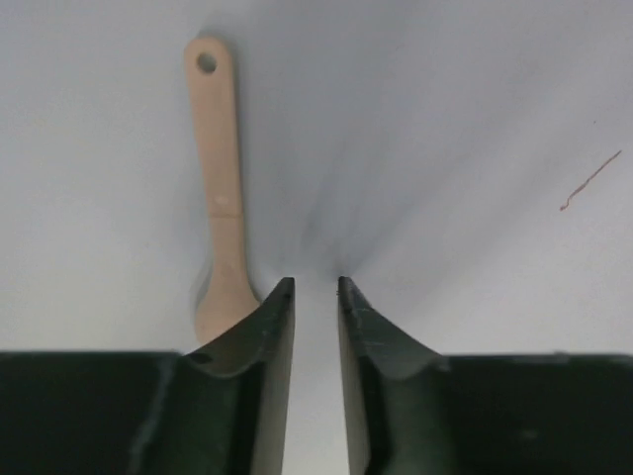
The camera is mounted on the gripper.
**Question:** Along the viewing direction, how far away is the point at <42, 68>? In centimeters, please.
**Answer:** Approx. 12.6 centimeters

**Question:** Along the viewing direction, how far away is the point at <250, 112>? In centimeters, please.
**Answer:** Approx. 12.8 centimeters

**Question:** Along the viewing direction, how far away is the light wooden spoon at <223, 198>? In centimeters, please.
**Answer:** Approx. 14.1 centimeters

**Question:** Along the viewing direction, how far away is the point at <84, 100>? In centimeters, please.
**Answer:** Approx. 12.9 centimeters

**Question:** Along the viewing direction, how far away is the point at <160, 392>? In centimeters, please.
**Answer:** Approx. 3.2 centimeters

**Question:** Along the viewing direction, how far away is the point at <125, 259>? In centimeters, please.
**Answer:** Approx. 15.7 centimeters

